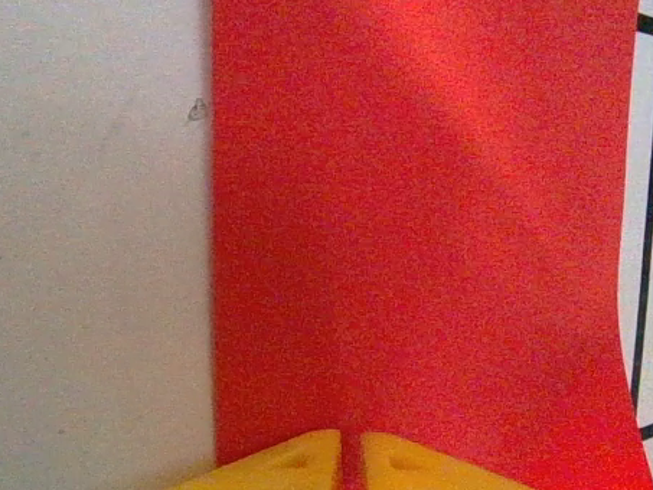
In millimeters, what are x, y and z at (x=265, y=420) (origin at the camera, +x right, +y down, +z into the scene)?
(-9, 27, 87)

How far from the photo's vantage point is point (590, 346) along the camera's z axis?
0.127 meters

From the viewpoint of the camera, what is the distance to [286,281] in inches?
3.40

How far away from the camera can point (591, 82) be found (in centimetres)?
11.8

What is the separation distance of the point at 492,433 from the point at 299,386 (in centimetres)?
4.7

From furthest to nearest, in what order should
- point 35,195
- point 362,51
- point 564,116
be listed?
point 564,116
point 362,51
point 35,195

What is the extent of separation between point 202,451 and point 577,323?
3.36 inches

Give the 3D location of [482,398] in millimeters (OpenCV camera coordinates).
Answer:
(30, 30, 110)

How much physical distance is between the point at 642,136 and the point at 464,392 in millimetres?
75

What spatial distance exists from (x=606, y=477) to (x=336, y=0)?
0.405ft

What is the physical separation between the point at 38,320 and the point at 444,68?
2.89 inches

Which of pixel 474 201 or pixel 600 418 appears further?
pixel 600 418

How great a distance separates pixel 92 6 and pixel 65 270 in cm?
3.2

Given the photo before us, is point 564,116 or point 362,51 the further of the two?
point 564,116

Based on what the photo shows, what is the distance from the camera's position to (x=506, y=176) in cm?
10.8

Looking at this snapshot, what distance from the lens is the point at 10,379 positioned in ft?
0.226

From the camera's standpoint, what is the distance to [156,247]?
7.6 centimetres

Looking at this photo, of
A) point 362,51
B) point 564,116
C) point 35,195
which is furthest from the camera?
point 564,116

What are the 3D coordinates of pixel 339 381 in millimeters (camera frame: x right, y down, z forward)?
(2, 22, 93)

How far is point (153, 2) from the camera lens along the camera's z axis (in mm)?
73

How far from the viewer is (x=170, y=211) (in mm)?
76

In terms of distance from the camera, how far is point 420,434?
102 mm
